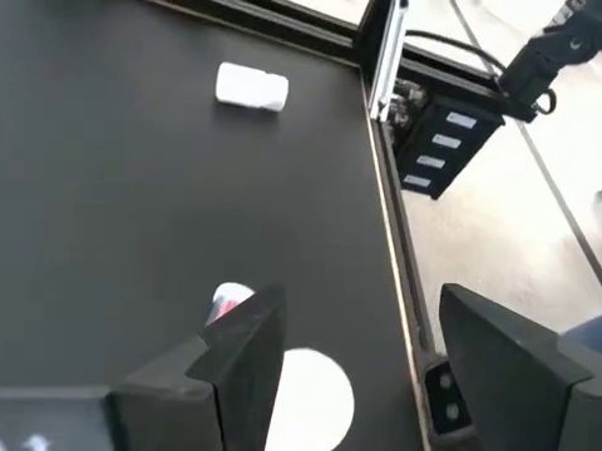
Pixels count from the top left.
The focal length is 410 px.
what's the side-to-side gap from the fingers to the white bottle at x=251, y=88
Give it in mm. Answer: left by 83
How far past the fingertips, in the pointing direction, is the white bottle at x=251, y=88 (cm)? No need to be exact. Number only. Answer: 30
